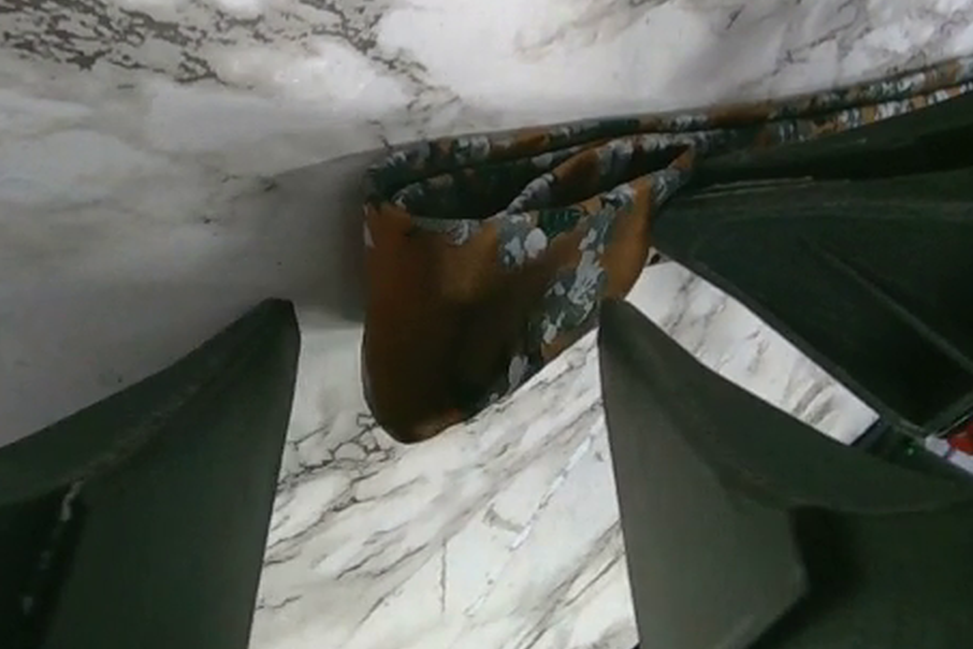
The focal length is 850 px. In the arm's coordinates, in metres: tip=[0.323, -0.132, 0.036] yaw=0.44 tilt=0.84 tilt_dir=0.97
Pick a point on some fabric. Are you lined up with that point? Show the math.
Fabric: at (501, 235)
Where the gripper would land, going straight down: (445, 317)
Gap right in the image: about 0.012 m
Gap up in the image: about 0.013 m
Image right, in the arm's axes = (cos(yaw), sin(yaw)) = (cos(0.44), sin(0.44)) = (0.905, 0.426)
Image up, in the arm's axes = (-sin(yaw), cos(yaw)) = (-0.426, 0.905)
Move = gap right * image right + gap up * image up = 0.012 * (0.905, 0.426) + 0.013 * (-0.426, 0.905) = (0.005, 0.017) m
New position = tip + move = (0.323, -0.132) + (0.005, 0.017) = (0.328, -0.115) m
Distance to move = sqrt(0.005^2 + 0.017^2) = 0.018 m
Lined up (within 0.02 m)? 0.018 < 0.02, so yes
